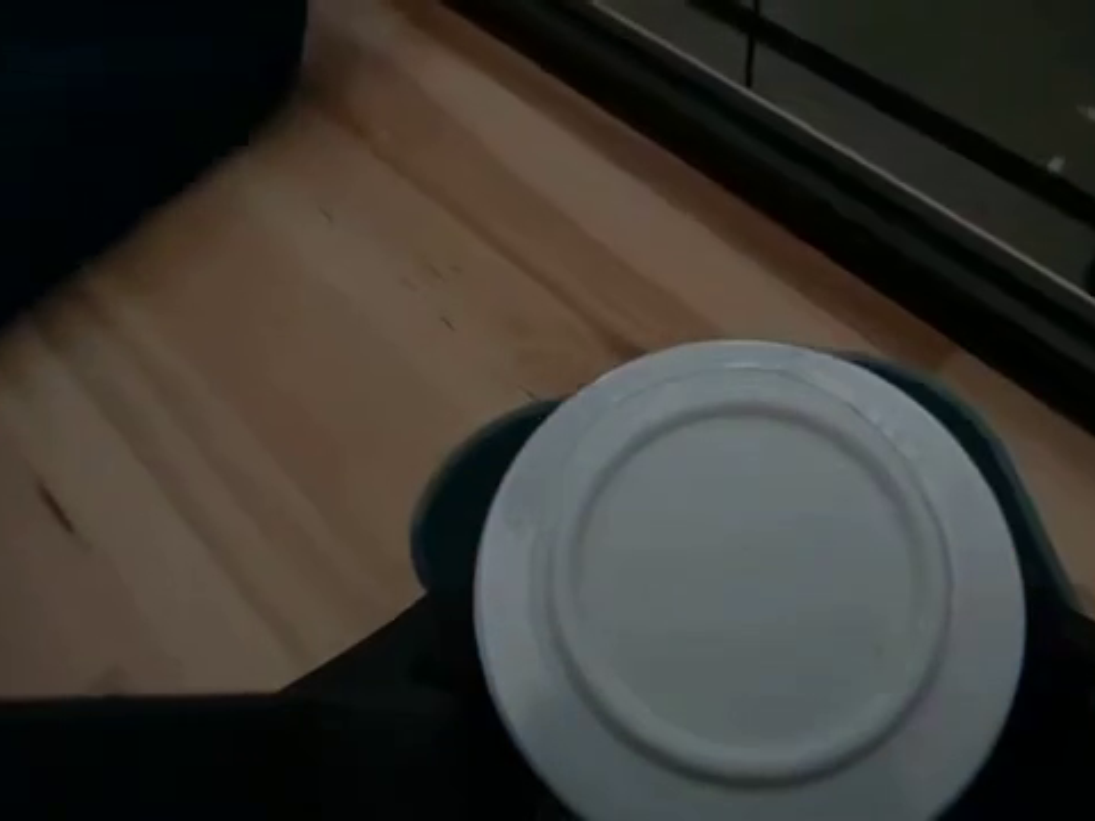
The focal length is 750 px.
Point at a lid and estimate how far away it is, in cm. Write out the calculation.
Location: (753, 605)
Edge pixels: (477, 581), (1018, 581)
Apparent span = 1018 − 477 = 541 px
Real span ≈ 4.8 cm
Depth = focal length × real span ÷ apparent span = 750 × 4.8 ÷ 541 = 6.7 cm
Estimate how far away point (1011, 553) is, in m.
0.067
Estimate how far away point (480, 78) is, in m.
0.268
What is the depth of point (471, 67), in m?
0.271
